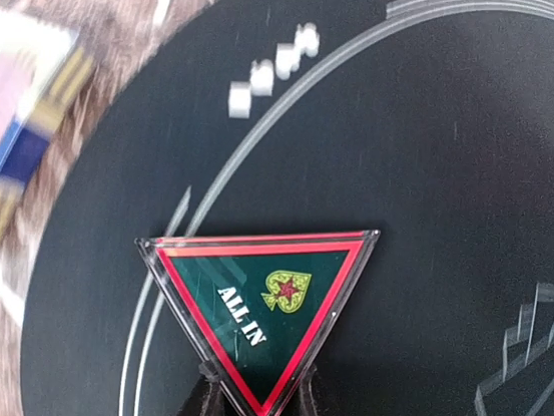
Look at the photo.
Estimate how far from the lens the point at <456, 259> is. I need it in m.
Its depth is about 0.100 m.

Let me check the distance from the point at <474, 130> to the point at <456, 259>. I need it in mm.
Estimated: 45 mm.

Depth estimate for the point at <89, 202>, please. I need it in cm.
The point at <89, 202> sits about 10.3 cm away.

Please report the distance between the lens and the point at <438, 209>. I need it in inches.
Around 4.0 in.

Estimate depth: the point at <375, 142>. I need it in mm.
The depth is 105 mm.

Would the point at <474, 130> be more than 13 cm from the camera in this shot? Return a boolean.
false

